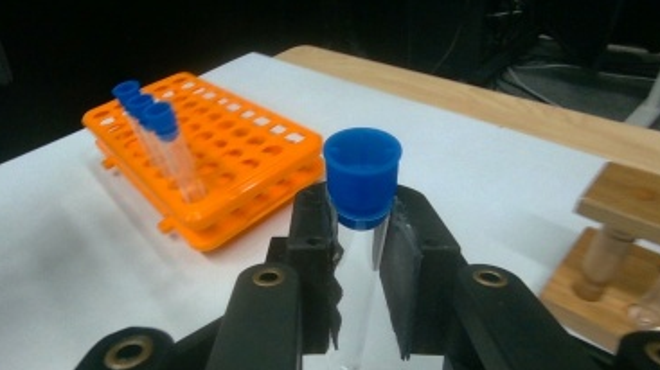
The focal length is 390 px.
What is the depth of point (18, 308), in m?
0.277
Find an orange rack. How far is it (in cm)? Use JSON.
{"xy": [256, 151], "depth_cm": 30.2}
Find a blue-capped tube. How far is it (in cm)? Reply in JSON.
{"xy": [157, 114], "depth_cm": 22.3}
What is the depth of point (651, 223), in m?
0.151
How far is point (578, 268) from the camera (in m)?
0.220
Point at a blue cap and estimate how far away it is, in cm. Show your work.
Location: (362, 149)
Edge pixels: (328, 178), (396, 178)
Apparent span = 396 - 328 = 68 px
True span: about 1.2 cm
Depth = focal length * true span / apparent span = 390 * 1.2 / 68 = 6.9 cm
